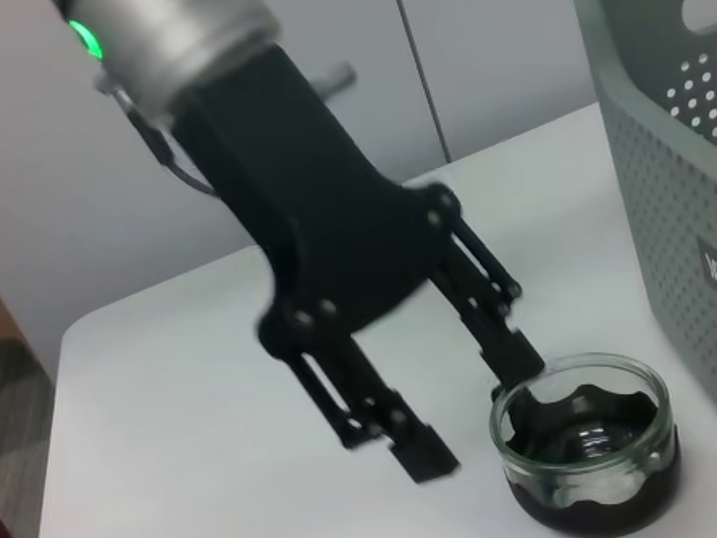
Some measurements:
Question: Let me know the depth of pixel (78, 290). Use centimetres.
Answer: The depth is 84.3 cm.

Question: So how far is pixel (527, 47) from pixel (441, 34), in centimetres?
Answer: approx 7.3 cm

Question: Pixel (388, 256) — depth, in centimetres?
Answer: That's 34.5 cm.

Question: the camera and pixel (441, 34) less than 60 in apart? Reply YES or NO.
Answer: YES

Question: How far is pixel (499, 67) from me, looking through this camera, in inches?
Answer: Somewhere near 31.5 in.

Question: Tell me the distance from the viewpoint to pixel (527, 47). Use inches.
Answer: The depth is 31.4 in.

